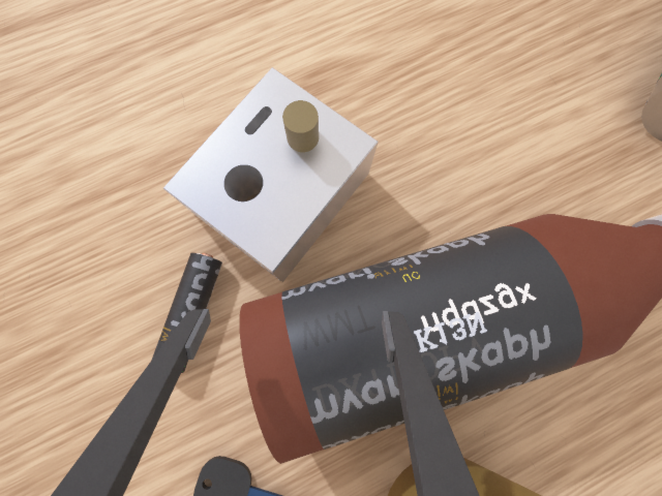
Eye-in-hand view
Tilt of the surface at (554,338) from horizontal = 25°
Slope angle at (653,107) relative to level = 90°
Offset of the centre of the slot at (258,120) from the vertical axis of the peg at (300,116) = 2 centimetres
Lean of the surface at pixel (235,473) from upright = 90°
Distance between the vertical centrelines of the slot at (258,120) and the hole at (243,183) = 3 centimetres
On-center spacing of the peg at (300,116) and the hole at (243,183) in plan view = 3 centimetres
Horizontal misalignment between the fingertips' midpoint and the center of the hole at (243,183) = 6 centimetres
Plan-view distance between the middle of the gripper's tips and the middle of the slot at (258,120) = 8 centimetres
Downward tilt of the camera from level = 79°
